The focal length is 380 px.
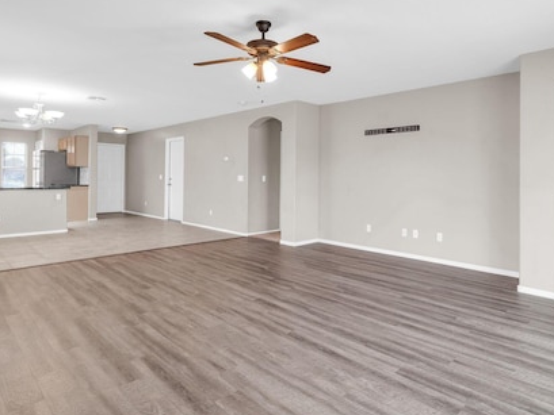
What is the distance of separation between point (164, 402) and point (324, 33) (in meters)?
3.09

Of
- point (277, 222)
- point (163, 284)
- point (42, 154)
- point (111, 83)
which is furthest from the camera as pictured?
point (42, 154)

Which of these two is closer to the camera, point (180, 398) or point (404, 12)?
point (180, 398)

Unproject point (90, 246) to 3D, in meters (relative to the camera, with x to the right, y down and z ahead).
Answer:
(-3.08, 0.63, 6.55)

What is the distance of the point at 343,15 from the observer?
117 inches

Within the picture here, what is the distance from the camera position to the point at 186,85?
5.45m

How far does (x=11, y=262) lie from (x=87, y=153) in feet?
16.6

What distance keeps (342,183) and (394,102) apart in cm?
164

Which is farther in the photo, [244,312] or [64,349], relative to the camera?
[244,312]

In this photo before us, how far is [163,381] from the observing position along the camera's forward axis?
7.73 feet

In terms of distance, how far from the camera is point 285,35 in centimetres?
341

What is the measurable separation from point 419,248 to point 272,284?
242 centimetres

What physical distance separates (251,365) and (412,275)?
2.82m

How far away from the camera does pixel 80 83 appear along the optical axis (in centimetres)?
546

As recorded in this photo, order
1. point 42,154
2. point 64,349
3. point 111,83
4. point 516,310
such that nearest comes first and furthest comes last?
point 64,349, point 516,310, point 111,83, point 42,154

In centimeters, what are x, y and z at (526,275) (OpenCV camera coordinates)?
(261, 70, 380)

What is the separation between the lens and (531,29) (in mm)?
3071

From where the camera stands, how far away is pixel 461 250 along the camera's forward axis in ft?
16.3

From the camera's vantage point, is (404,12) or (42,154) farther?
(42,154)

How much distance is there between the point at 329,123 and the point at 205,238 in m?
3.20

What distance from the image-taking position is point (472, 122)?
15.7ft

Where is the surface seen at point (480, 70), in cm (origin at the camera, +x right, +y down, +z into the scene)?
(250, -168, 434)

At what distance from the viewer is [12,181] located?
37.0 ft
